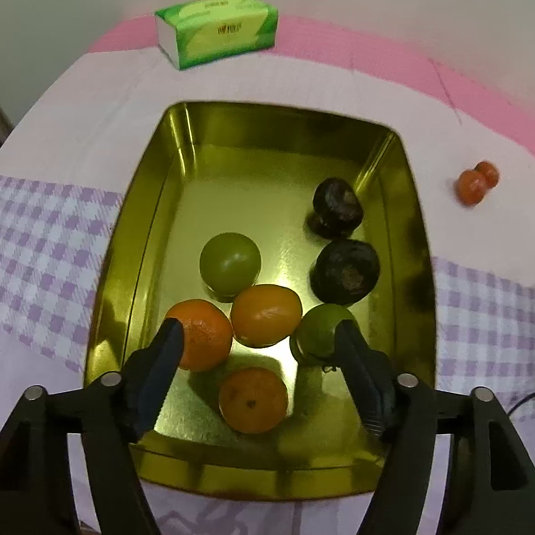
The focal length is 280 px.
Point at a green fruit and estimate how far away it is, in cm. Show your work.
Location: (229, 257)
Opposite edges: (203, 280), (256, 245)
Size in pixels = √((256 - 203)² + (280 - 245)²) = 64 px
True size ≈ 3.6 cm
Depth = focal length × true size / size in pixels = 280 × 3.6 / 64 = 15.8 cm
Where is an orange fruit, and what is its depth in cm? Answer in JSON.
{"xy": [209, 332], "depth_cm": 13.7}
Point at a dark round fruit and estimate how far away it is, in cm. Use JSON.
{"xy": [344, 274], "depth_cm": 16.0}
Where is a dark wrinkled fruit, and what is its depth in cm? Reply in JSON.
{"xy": [337, 213], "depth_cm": 17.5}
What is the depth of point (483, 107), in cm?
30.3
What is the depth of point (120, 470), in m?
0.042
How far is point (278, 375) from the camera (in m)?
0.157
